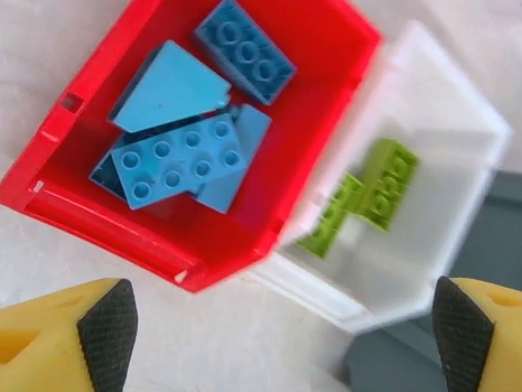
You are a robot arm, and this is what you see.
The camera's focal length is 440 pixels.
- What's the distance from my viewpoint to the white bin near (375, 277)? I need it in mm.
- 317 millimeters
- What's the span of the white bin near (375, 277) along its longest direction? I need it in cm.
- 18.6 centimeters
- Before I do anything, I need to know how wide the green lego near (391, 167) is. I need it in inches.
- 1.4 inches
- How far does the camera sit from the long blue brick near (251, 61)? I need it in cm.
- 26.9 centimeters
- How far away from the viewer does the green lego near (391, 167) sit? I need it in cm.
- 33.3 centimeters
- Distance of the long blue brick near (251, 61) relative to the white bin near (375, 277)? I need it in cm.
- 17.8 centimeters
